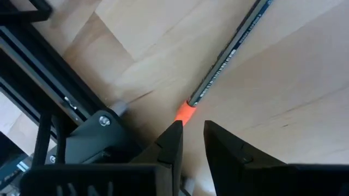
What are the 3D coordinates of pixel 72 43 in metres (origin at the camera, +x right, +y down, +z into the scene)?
(-0.089, -0.049, 0.151)

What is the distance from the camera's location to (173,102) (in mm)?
149

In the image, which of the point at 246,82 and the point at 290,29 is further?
the point at 246,82

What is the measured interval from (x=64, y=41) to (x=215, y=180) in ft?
0.534

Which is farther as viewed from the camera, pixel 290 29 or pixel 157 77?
pixel 157 77

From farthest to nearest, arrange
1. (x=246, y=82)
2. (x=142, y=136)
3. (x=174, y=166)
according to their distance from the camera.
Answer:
(x=142, y=136) → (x=246, y=82) → (x=174, y=166)

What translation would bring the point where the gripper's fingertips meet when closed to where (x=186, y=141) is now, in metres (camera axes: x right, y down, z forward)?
(-0.001, 0.020, 0.055)

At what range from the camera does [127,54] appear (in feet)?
0.463

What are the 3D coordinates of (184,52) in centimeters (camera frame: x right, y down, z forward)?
(0.6, -3.4, 12.7)

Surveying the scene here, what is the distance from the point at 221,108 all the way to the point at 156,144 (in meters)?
0.080

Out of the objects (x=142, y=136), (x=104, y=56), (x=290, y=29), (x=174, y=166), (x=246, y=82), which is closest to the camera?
(x=174, y=166)

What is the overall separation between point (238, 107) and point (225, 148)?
7.3 centimetres

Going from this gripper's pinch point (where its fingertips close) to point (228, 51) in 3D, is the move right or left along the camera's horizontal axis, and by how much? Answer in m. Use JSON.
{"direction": "right", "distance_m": 0.024}

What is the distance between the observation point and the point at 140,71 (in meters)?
0.145

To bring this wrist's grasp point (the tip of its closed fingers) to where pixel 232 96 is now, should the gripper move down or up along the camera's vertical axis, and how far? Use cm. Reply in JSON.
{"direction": "up", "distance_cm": 2.1}

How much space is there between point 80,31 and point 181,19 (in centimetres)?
8.6

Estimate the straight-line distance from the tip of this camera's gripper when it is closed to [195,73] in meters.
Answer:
0.045

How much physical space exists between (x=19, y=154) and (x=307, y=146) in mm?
354

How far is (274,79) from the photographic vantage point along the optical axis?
4.65 inches

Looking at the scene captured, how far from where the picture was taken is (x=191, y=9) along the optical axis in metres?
0.113

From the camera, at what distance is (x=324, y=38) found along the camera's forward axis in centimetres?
10.0

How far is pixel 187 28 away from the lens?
119 millimetres

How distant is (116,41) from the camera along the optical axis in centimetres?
13.9

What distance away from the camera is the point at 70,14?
14.0 cm

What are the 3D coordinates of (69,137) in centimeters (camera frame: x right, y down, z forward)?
(-10.3, 3.7, 16.9)

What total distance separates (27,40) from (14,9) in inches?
1.11

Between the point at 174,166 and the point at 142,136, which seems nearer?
the point at 174,166
